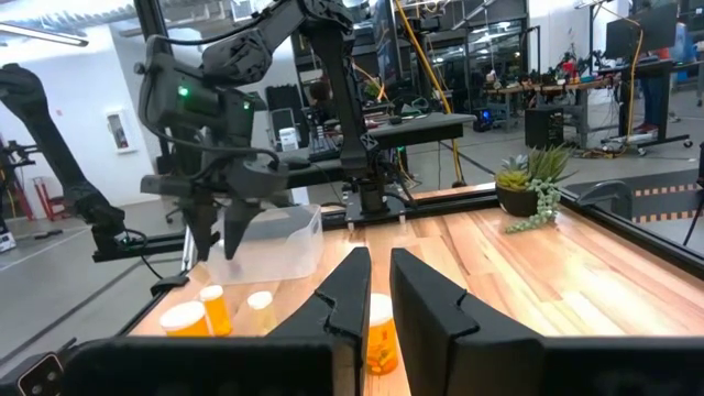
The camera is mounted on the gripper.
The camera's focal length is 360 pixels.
Question: How big is the gap between the gripper tips and the round white cap located at (211, 293)?
[A] 15 in
[B] 34 in
Answer: [A] 15 in

